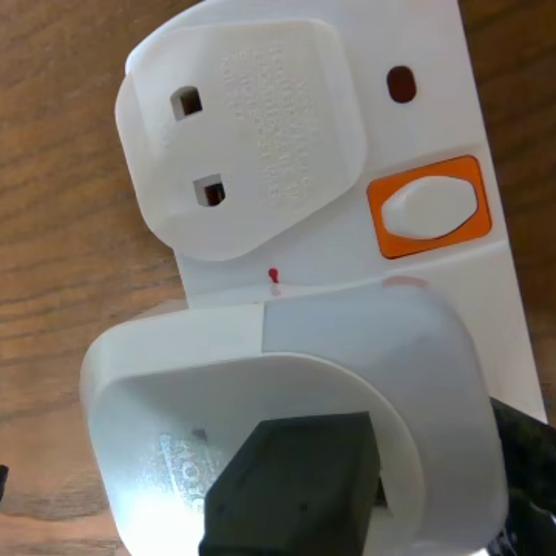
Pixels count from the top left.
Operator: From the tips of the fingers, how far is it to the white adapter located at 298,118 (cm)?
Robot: ~6.6 cm
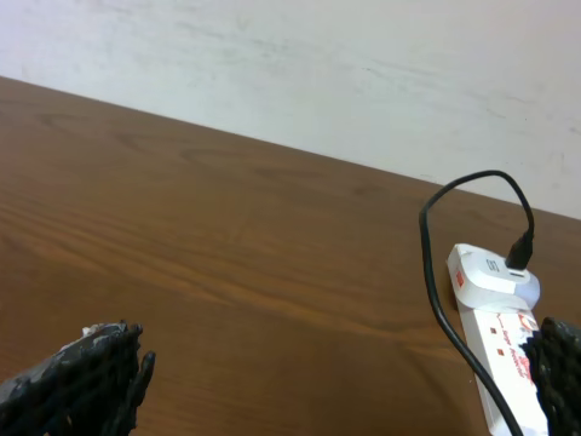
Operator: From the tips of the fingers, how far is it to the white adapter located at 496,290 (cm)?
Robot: ~27.1 cm
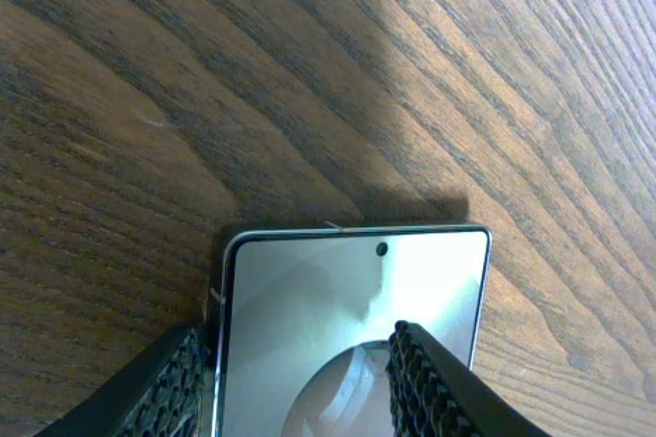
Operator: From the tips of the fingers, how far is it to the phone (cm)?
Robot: ~1.4 cm
